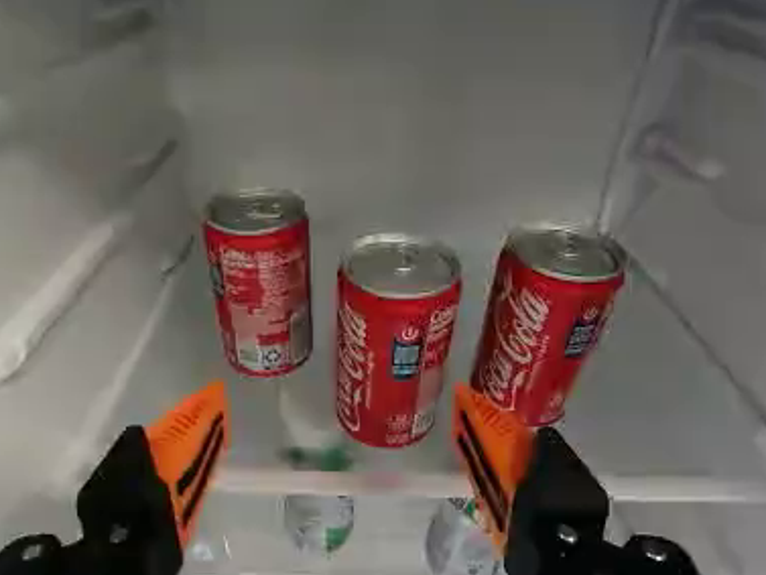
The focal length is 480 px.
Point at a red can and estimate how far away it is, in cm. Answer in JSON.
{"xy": [399, 281], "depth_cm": 21.3}
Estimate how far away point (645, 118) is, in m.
0.39
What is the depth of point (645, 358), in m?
0.37
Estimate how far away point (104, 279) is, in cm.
28.8
